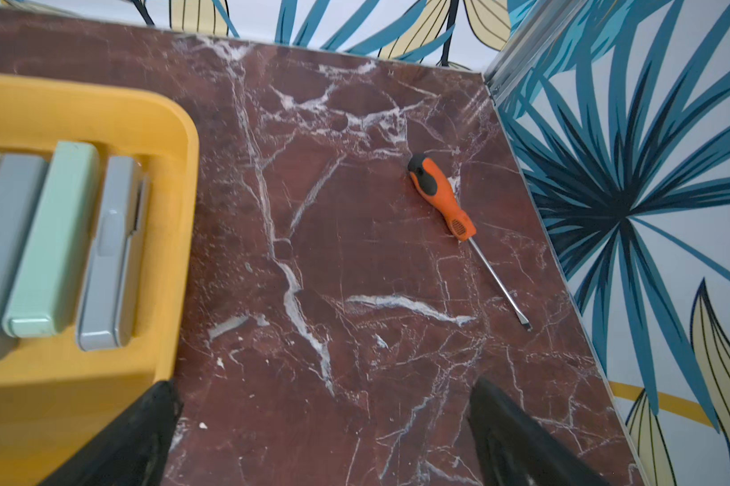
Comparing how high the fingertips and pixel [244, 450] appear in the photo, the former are higher.
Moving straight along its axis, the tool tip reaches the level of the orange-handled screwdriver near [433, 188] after 25 centimeters.
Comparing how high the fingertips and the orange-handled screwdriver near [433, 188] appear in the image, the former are lower.
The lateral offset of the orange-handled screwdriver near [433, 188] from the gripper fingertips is 12 centimeters right.
